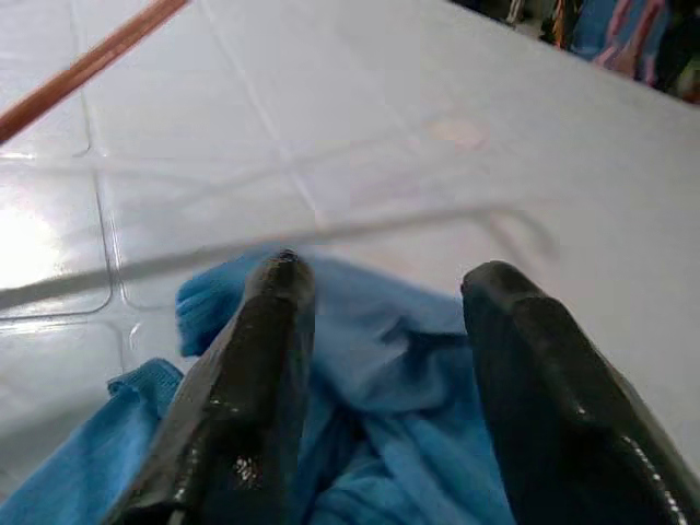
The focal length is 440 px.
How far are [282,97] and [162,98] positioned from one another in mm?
85

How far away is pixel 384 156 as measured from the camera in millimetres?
313

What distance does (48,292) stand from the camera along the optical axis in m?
0.180

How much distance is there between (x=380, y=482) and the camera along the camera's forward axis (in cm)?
14.0

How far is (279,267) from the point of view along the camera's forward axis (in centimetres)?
9.0

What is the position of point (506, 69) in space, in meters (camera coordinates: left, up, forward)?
(-0.184, 0.220, 0.515)

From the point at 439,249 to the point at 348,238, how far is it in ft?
0.183

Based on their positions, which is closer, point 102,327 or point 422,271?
point 102,327

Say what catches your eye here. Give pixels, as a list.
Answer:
- garment [383,362]

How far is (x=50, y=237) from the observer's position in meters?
0.198

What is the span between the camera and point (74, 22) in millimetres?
324

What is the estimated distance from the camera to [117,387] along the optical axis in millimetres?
156

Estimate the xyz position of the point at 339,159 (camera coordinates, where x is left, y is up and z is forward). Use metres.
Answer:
(0.006, 0.066, 0.296)

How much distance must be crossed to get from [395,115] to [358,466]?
0.938 ft

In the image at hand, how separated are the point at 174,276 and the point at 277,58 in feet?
0.806

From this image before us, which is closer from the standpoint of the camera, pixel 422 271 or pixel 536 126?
pixel 422 271

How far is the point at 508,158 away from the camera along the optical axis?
1.200 ft

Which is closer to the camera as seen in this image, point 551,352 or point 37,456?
point 551,352
